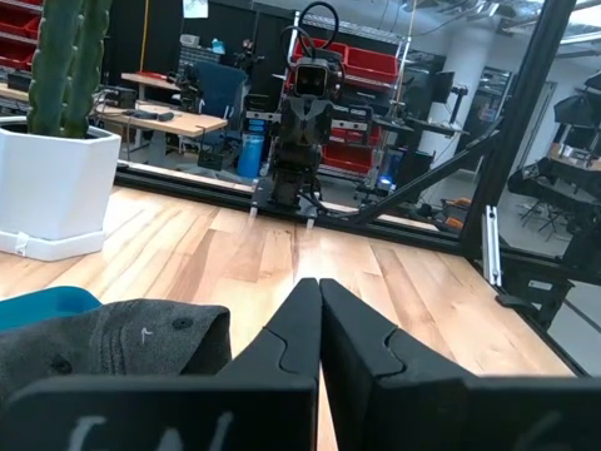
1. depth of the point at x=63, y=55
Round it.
42 cm
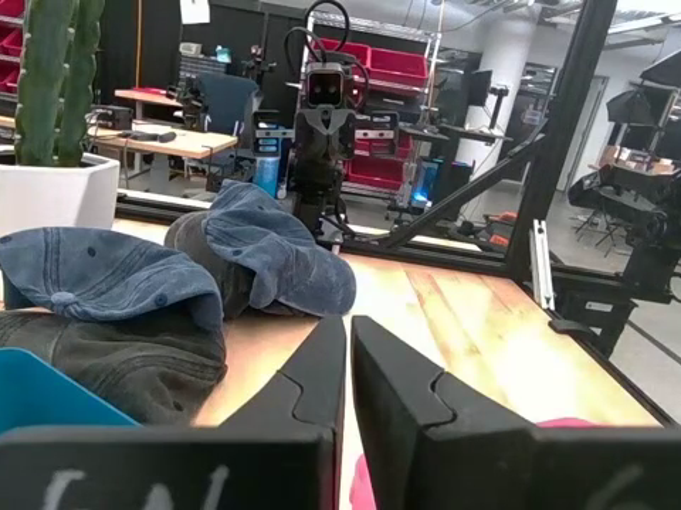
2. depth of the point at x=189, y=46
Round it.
461 cm
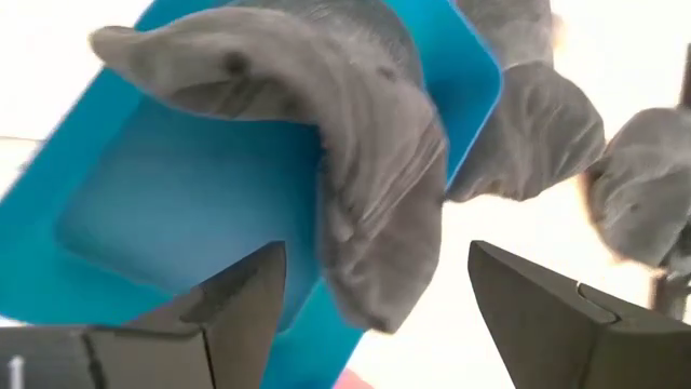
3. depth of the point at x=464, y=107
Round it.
26 cm
